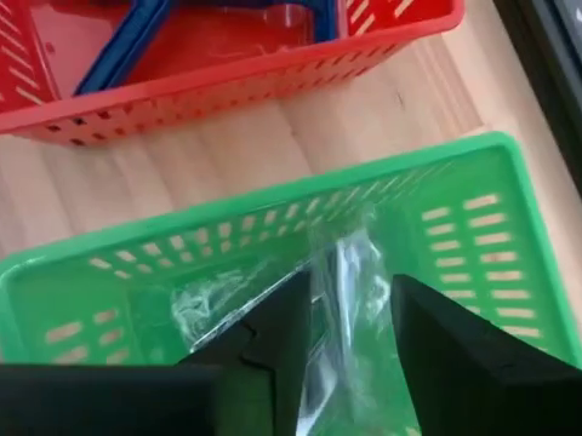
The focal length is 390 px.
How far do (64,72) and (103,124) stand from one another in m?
0.04

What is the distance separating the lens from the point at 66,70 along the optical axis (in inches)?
6.05

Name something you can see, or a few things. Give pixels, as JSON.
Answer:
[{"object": "clear plastic packet", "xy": [343, 285]}]

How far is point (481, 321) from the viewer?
0.07m

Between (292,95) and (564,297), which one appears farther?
(292,95)

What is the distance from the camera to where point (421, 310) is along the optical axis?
8.0cm

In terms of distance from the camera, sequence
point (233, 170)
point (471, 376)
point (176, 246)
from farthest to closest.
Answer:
point (233, 170)
point (176, 246)
point (471, 376)

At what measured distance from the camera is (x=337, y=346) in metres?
0.15

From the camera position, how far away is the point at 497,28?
7.73 inches

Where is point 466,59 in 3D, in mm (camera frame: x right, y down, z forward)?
(88, -79, 190)

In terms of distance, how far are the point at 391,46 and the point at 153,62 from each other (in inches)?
3.61

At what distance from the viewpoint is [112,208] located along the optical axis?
15.3 cm

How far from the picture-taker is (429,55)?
187mm

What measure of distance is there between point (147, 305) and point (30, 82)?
0.285ft

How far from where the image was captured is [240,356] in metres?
0.06

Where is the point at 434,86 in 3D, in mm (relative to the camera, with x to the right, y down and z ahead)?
(69, -63, 185)

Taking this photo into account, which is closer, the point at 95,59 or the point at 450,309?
the point at 450,309

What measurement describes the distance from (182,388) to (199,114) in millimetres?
135
